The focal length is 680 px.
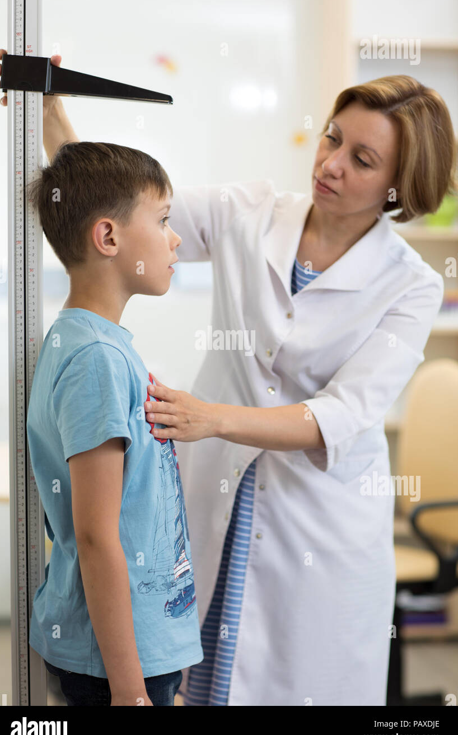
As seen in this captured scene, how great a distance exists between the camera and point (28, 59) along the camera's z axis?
0.93m

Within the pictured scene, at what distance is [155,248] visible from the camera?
2.92ft

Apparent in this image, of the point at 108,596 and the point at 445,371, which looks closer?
the point at 108,596

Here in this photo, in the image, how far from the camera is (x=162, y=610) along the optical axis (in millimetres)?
876

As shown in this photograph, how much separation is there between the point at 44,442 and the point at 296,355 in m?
0.44

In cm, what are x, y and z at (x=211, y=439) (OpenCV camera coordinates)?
(-3, 13, 120)

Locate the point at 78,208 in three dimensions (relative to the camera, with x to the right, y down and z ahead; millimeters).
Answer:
(-193, -204, 874)

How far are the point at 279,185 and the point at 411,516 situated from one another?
113cm

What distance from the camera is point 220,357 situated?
1.22 metres

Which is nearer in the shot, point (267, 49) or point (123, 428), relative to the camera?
point (123, 428)

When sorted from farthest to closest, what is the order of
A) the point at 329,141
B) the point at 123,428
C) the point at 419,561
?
1. the point at 419,561
2. the point at 329,141
3. the point at 123,428

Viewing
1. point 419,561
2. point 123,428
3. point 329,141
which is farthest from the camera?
point 419,561

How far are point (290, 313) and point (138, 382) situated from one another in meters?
0.39

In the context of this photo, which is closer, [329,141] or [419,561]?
[329,141]

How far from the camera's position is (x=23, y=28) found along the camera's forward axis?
0.94 m

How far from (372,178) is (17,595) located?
835mm

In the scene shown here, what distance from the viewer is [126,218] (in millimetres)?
876

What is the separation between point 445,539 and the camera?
214 cm

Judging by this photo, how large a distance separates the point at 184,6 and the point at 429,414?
1459mm

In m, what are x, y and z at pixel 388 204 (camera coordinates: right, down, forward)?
(0.28, -0.28, 1.19)

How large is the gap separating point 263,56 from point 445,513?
164 cm

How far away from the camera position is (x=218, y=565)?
1.17 metres

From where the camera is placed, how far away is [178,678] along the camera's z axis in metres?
0.92
